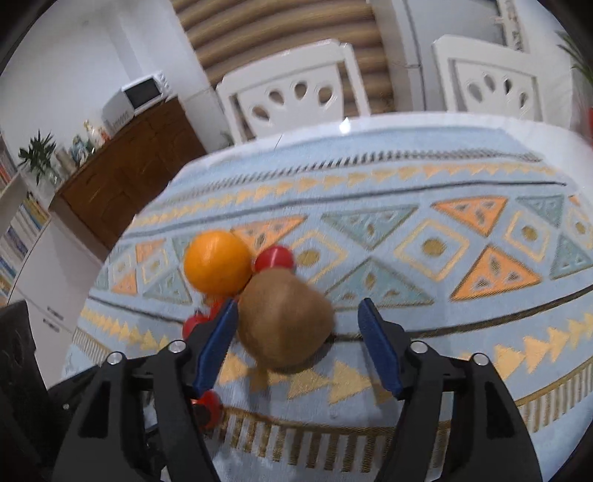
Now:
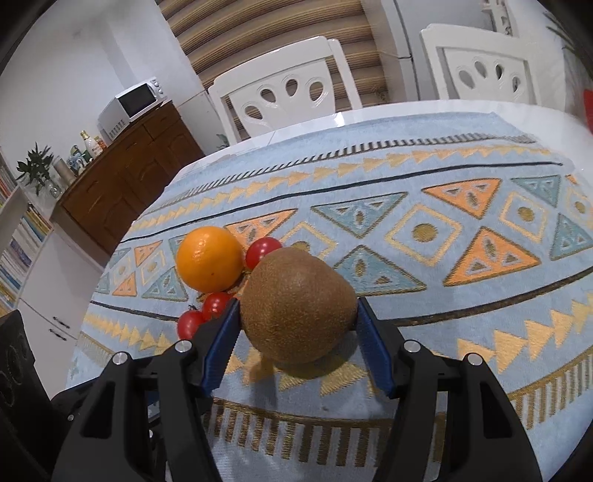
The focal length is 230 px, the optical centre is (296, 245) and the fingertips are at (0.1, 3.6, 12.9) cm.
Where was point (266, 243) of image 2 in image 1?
[276, 250]
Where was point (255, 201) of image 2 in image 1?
[264, 206]
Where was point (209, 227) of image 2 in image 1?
[218, 230]
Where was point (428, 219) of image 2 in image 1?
[436, 234]
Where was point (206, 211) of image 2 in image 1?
[212, 213]
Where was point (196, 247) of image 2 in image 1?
[205, 251]
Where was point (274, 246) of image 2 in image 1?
[283, 254]
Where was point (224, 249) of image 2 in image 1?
[232, 254]
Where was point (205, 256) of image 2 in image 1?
[213, 261]
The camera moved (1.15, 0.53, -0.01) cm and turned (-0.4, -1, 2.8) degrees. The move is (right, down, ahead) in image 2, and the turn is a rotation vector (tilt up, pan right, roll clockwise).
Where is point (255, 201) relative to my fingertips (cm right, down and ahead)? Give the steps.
Match in image 1: (264, 206)
Lens distortion: small
Without the rotation = (264, 206) rotated by (0.4, 1, -2.8) degrees = (266, 206)
Shift in x = 266 - 255 = 11 px
Pixels from centre = 266 - 296 = -30 px
Depth = (focal length * move right - pixels from centre * move ahead) / shift = (230 * 1.15 - (-30) * (-0.01)) / 11 = (264.5 - 0.3) / 11 = 264.2 / 11 = 24.0 cm
Right of the camera ≈ -4.4 cm
Down from the camera ≈ -4.7 cm
From the fingertips = (right, down, depth) - fingertips = (-4.4, -4.7, 24.0) - (0.1, 3.6, 12.9) = (-4.5, -8.3, 11.1) cm
Between the fingers? no
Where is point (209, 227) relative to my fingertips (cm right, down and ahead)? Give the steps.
Match in image 1: (218, 230)
Lens distortion: too large to triangulate
Estimated depth ≈ 17.3 cm
Right of the camera ≈ -6.9 cm
Down from the camera ≈ -1.4 cm
From the fingertips = (right, down, depth) - fingertips = (-6.9, -1.4, 17.3) - (0.1, 3.6, 12.9) = (-7.0, -5.0, 4.4) cm
Between the fingers? no
